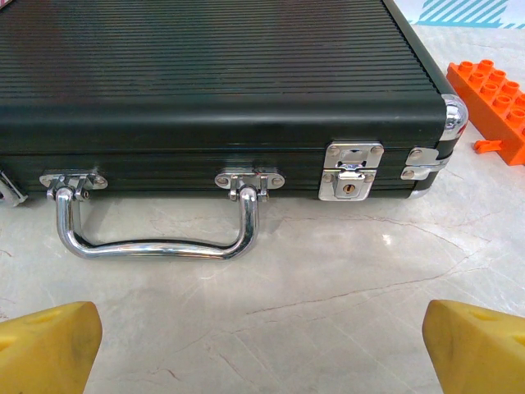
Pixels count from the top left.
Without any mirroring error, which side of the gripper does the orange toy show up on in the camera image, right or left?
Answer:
right
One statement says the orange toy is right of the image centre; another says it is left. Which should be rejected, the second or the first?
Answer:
the second
